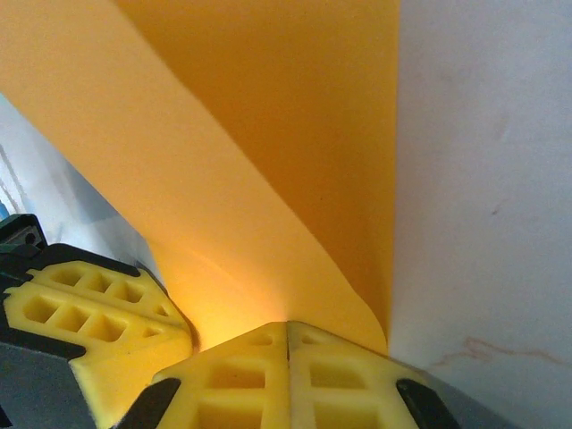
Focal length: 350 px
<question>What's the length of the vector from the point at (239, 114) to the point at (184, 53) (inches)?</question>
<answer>Around 0.7 in.</answer>
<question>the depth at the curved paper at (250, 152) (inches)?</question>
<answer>Looks like 2.8 in.</answer>
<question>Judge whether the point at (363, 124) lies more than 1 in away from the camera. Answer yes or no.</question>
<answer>yes</answer>
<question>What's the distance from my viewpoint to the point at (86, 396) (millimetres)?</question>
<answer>Its depth is about 115 mm.</answer>
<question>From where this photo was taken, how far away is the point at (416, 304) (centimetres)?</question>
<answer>Around 6.5 cm.</answer>
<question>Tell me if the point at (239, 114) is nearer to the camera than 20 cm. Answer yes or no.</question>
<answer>yes</answer>
